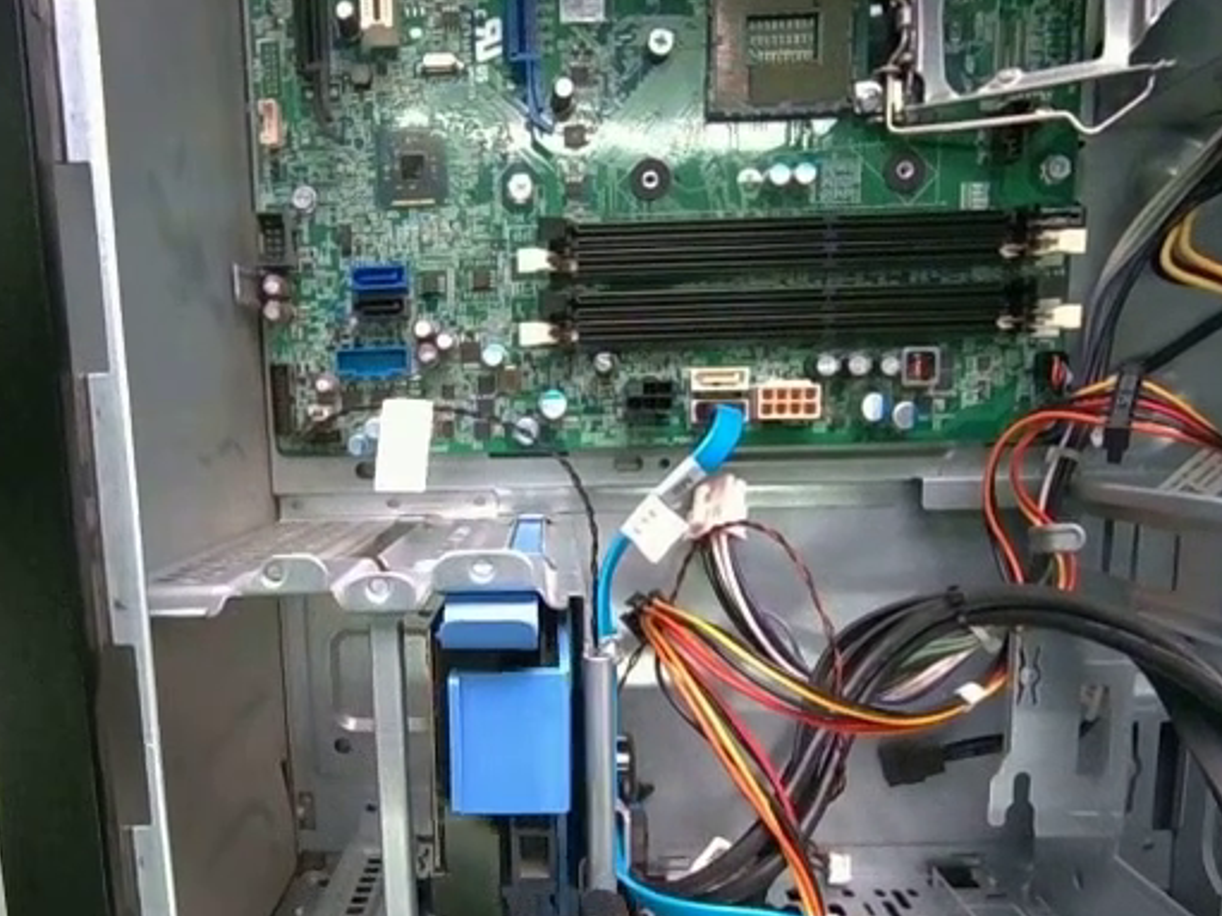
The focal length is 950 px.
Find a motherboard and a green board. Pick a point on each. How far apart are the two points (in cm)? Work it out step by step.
Motherboard: pixel (575, 211), depth ≈ 28.5 cm
Green board: pixel (637, 108), depth ≈ 28.0 cm
Difference across the image ≈ 3.4 cm
Depth difference = 28.5 - 28.0 = 0.5 cm
Total distance = √(difference across the image² + depth difference²) = √(3.4² + 0.5²) = 3.4 cm
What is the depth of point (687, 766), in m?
0.326
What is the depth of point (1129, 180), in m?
0.284
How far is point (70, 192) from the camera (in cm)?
14.4
